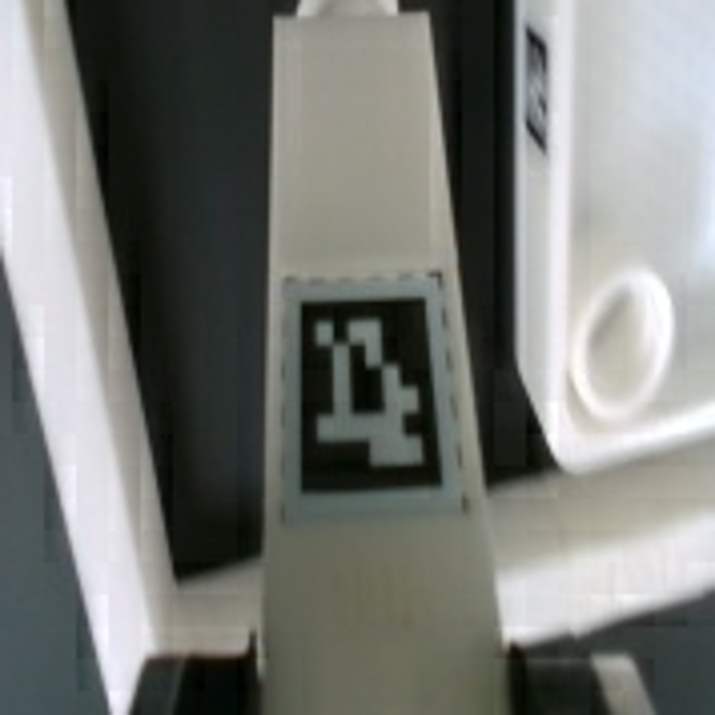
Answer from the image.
The distance between the lens and the spot at (150, 130) is 20.8 cm.
Of the pair the spot at (712, 459) and the spot at (146, 162), the one farther out is the spot at (712, 459).
The z-distance from the camera to the spot at (259, 403) is 23.9 cm.
The spot at (267, 150) and the spot at (198, 146) sit about 2.3 cm from each other.
In the real scene, the spot at (259, 403) and the spot at (146, 162) are separated by 6.4 cm, point to point.
The range from the camera to the spot at (267, 150) is 21.4 cm.
As far as I can tell, the spot at (198, 146) is 21.1 cm from the camera.
